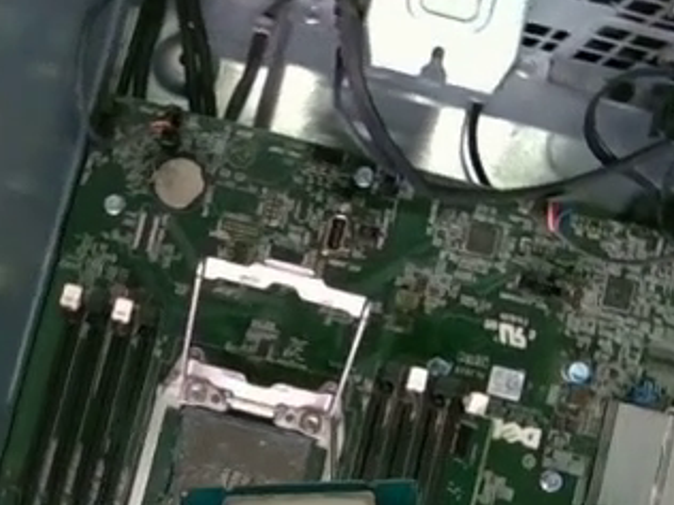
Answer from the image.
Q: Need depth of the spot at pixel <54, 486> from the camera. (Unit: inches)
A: 13 inches.
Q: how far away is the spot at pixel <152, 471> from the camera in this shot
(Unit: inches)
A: 13 inches.
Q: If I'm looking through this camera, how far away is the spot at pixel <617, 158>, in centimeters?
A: 34 centimeters.
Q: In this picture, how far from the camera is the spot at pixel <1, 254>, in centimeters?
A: 27 centimeters.
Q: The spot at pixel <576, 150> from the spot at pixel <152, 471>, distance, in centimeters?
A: 22 centimeters.
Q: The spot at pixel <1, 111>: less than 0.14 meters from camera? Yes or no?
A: No.
